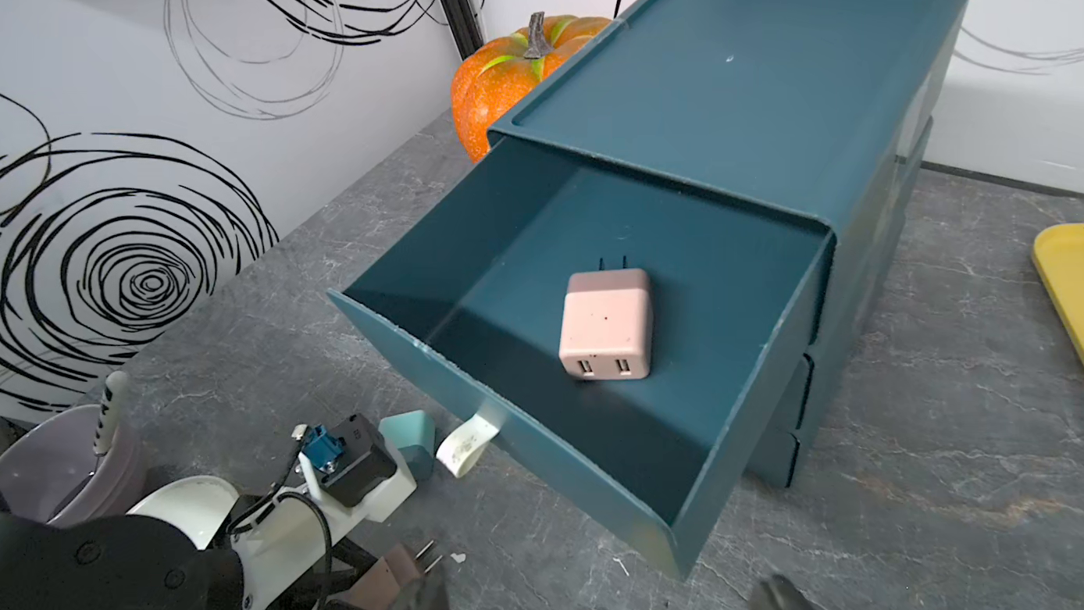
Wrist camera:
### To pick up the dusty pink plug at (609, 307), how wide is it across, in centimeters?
Approx. 4.2 cm

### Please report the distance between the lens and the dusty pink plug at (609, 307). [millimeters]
Approx. 246 mm

